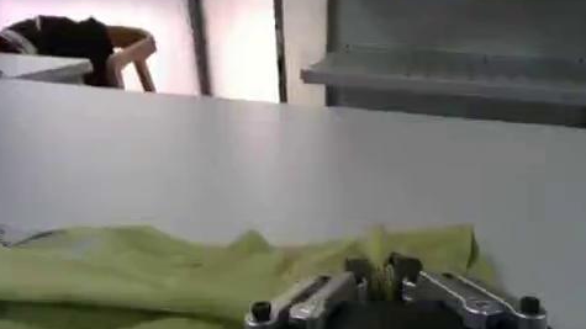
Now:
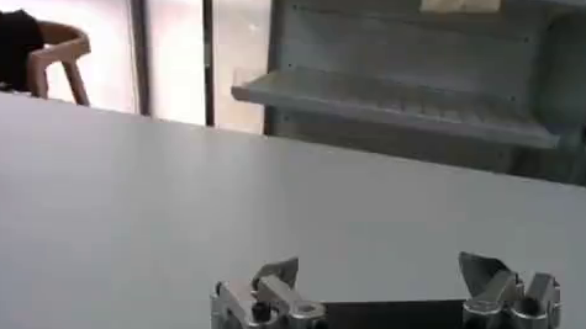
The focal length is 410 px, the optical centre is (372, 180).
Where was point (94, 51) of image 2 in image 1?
[159, 49]
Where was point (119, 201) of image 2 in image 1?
[265, 174]
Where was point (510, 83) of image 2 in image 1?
[577, 44]
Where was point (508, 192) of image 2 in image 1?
out of view
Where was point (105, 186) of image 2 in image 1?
[246, 162]
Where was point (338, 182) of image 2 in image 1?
[455, 148]
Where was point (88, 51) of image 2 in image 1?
[154, 50]
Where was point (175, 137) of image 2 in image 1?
[284, 116]
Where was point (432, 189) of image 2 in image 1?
[547, 148]
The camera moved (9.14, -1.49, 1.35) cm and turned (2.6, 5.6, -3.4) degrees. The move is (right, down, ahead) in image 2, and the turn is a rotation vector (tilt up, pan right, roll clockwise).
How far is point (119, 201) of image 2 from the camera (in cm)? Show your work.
Match in image 1: (265, 174)
Lens distortion: small
With the camera's turn undone = (265, 174) rotated by (-2.6, -5.6, 3.4) degrees = (221, 185)
Disparity in x = 221 - 119 = 102 px
Pixels from centre = 221 - 372 = -151 px
Depth = (focal length * move right - pixels from centre * move ahead) / disparity = (410 * 9.14 - (-151) * 1.35) / 102 = (3747.4 - (-203.85)) / 102 = 3951.25 / 102 = 38.7 cm
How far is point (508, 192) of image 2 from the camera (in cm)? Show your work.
Match in image 1: out of view, so can't triangulate
Estimated depth ~ 51.8 cm
